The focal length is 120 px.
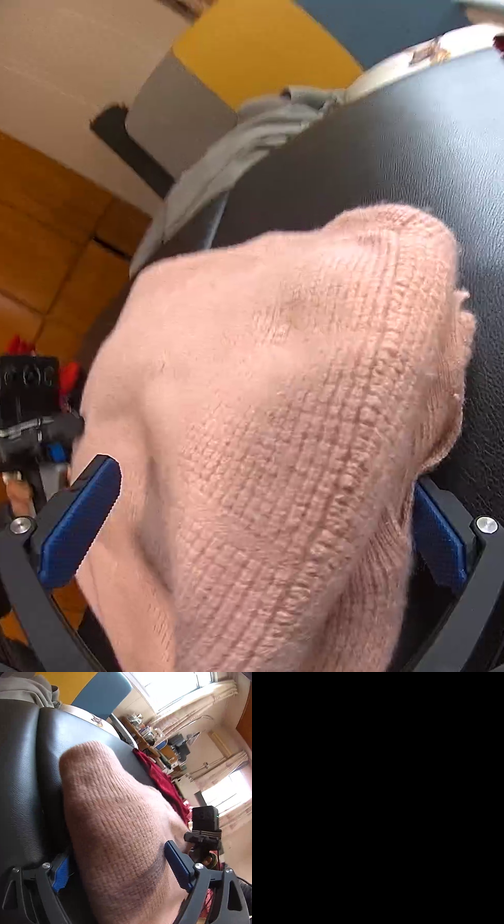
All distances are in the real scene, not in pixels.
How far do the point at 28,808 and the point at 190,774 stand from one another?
308.2 centimetres

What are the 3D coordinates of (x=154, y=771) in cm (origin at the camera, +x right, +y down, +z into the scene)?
(13.4, -12.6, 54.5)

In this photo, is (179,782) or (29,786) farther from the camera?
(179,782)

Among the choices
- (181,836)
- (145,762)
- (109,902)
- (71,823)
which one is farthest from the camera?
(145,762)

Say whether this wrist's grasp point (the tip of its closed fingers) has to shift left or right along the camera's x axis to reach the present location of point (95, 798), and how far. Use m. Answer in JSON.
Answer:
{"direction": "left", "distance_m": 0.022}

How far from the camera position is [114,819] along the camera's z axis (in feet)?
0.296

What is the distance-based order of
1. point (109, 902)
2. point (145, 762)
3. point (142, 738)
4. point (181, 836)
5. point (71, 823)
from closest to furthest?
1. point (109, 902)
2. point (71, 823)
3. point (181, 836)
4. point (145, 762)
5. point (142, 738)

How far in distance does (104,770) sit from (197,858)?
239 mm

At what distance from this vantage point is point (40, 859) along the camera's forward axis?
0.082 m

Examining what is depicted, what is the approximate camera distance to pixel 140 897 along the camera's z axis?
0.239ft

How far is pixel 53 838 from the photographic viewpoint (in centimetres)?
10.6

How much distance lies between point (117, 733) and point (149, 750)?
64.8 cm

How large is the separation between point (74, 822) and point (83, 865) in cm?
3.8

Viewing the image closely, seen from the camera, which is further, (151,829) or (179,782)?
(179,782)

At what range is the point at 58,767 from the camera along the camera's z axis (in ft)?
0.527

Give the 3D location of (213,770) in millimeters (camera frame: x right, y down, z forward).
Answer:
(2136, -720, 2281)

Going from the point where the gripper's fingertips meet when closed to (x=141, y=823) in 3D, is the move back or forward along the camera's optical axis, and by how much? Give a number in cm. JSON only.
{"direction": "back", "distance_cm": 2.9}

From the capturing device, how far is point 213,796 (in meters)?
2.373

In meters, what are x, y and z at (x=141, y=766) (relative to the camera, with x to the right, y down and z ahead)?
(0.072, -0.144, 0.524)

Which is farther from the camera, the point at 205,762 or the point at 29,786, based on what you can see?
the point at 205,762

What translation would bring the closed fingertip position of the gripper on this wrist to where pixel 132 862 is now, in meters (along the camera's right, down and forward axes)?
(0.008, 0.005, -0.046)

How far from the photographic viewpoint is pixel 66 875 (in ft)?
0.233

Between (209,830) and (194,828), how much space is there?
2.03 inches

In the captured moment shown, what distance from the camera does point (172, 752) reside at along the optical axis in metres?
2.037

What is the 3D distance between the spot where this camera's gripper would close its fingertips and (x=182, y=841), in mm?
146

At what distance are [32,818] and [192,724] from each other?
2.510 metres

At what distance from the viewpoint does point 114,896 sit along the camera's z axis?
2.69 inches
